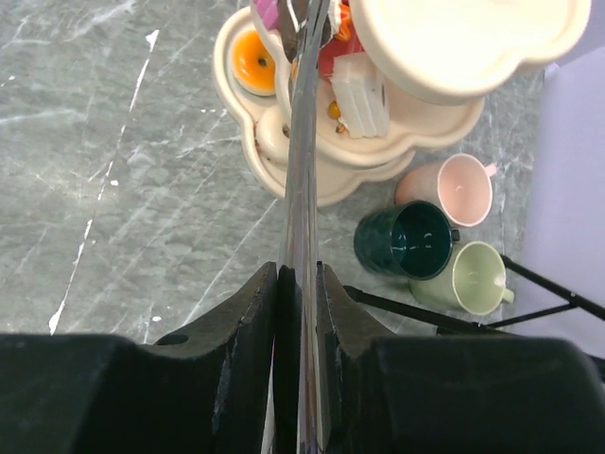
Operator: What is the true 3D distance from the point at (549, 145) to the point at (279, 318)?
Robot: 697 mm
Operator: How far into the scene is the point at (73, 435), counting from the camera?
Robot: 29 mm
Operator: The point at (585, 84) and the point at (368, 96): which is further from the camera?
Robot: The point at (585, 84)
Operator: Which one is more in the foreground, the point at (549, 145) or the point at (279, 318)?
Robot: The point at (279, 318)
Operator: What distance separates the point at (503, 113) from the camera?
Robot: 610 mm
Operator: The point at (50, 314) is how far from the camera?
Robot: 339 mm
